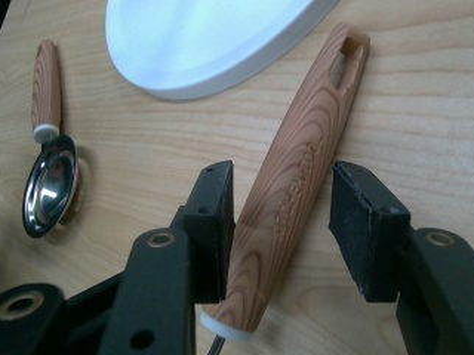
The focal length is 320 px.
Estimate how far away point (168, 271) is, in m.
0.060
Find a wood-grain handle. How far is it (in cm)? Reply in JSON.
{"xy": [295, 185], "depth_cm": 11.5}
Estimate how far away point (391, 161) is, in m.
0.115
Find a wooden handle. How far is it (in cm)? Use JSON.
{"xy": [45, 82], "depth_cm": 26.5}
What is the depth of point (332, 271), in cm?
11.7
